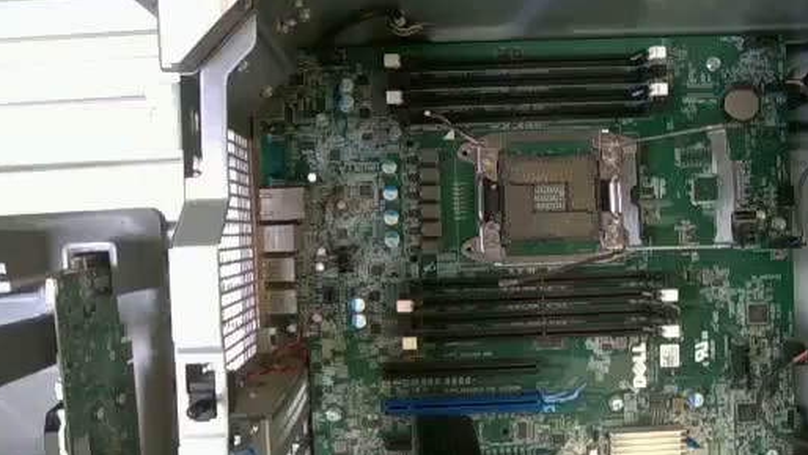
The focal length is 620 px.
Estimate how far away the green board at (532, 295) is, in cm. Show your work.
Actual size ≈ 28.4 cm
Opposite edges: (299, 300), (791, 290)
Apparent size = sqrt((791 - 299)^2 + (300 - 290)^2) = 492 px
Depth = focal length * actual size / apparent size = 620 * 28.4 / 492 = 35.8 cm
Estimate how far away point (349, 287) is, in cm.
35.8
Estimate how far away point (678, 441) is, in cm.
35.2
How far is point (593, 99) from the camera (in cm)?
35.3
